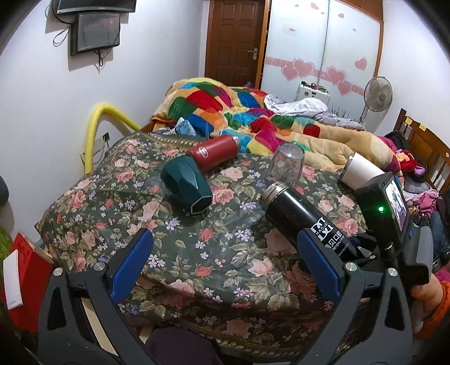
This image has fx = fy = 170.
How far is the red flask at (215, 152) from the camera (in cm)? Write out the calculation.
Physical span: about 5.9 cm
Edge pixels: (208, 139), (221, 164)
Apparent span = sqrt((221 - 208)^2 + (164 - 139)^2) = 28 px
Depth = focal length * physical span / apparent span = 170 * 5.9 / 28 = 35.8 cm
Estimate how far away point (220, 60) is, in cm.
230.5
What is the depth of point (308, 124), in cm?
77.0
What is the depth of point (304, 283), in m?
0.208
